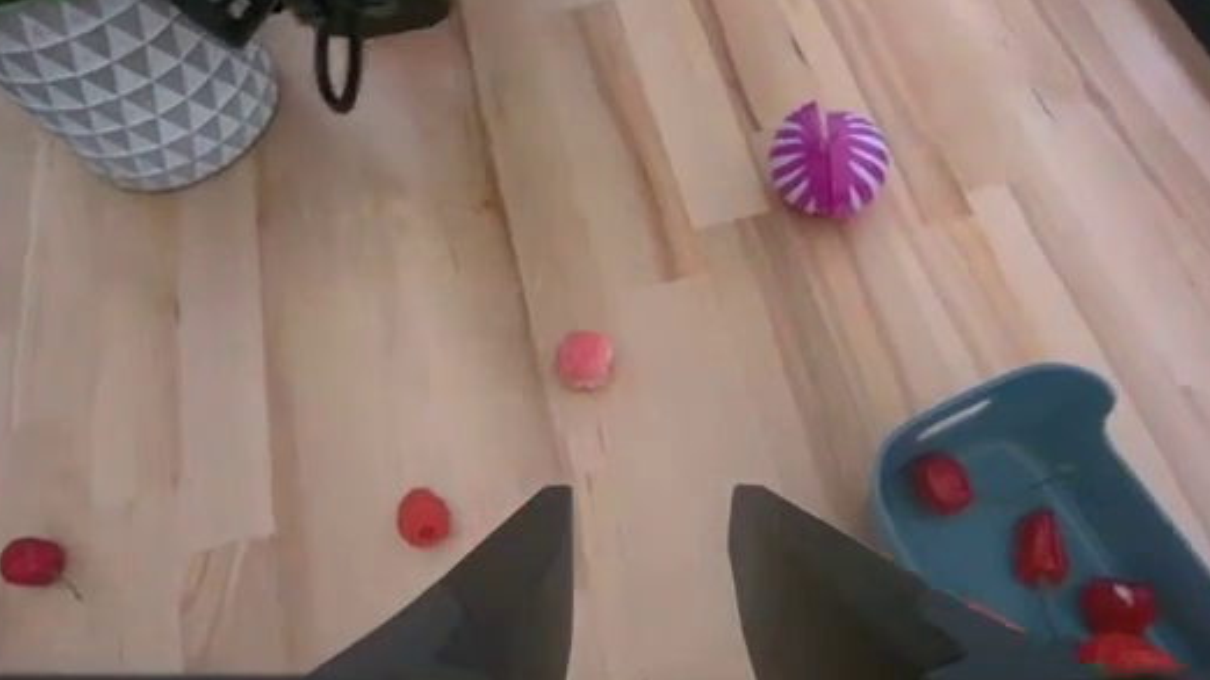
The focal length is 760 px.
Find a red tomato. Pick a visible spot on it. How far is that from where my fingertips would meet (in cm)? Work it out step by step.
Where the fingertips would meet: pixel (664, 509), depth ≈ 10.9 cm
Red tomato: pixel (939, 476), depth ≈ 31.2 cm
Forward = object depth - fingertip depth = 31.2 - 10.9 = 20.3 cm
Right of the fingertips ≈ 13.4 cm
Down from the fingertips ≈ 2.1 cm
Total distance = sqrt(forward^2 + right^2 + down^2) = sqrt(20.3^2 + 13.4^2 + 2.1^2) = 24.4 cm
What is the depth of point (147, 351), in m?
0.400
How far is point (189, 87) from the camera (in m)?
0.385
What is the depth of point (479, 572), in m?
0.076
